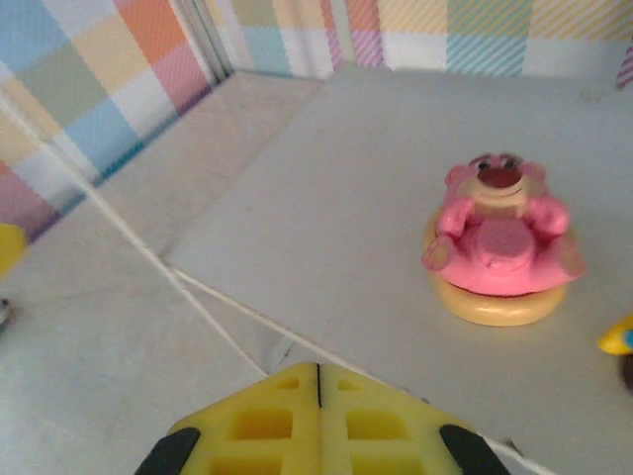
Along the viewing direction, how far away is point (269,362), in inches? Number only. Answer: 13.1
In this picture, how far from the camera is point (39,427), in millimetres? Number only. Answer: 349
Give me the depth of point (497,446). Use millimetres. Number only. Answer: 119
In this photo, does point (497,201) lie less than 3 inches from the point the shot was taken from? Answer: No
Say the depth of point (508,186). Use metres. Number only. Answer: 0.131
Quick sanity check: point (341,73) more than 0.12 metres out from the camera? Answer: Yes
